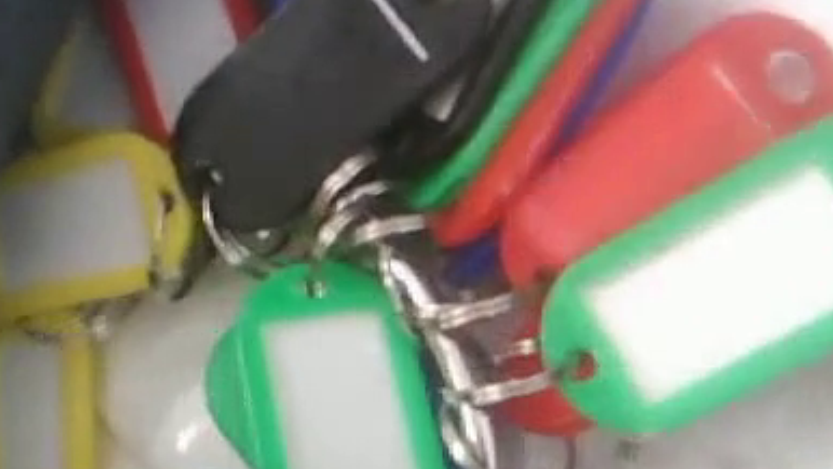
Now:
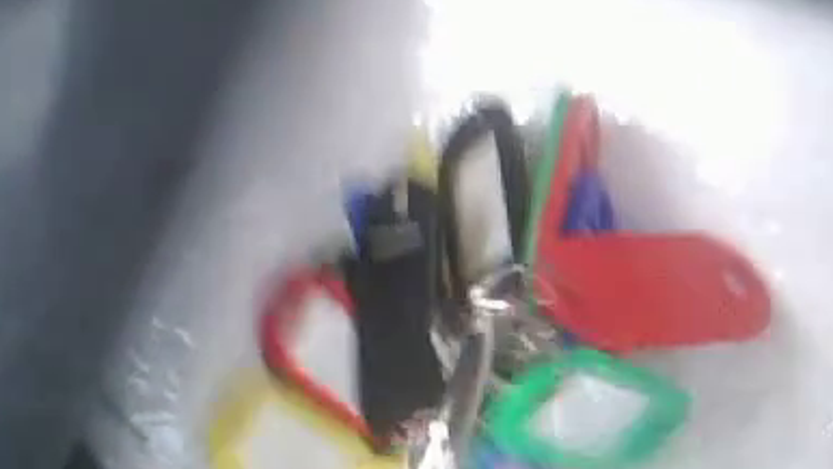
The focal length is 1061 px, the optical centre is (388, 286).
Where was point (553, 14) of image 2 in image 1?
out of view
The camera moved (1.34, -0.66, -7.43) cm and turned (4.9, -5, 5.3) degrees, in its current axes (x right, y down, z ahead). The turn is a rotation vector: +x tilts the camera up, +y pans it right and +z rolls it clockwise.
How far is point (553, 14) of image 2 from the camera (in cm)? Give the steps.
In image 1: out of view, so can't triangulate
Depth by eye ≈ 21.3 cm
